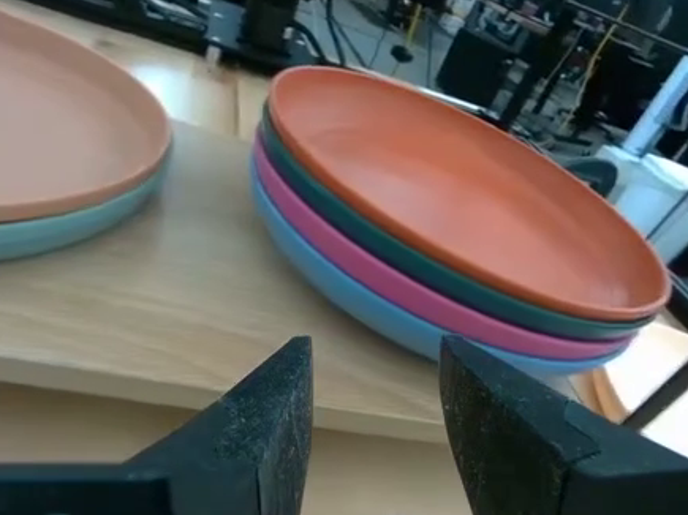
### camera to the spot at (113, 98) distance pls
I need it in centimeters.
It's 27.4 cm away.

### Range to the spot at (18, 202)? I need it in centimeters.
Somewhere near 15.4 cm.

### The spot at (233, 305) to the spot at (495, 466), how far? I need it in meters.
~0.137 m

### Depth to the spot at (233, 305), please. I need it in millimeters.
It's about 197 mm away.

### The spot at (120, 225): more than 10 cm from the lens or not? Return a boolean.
true

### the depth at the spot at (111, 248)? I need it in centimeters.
About 19.8 cm.

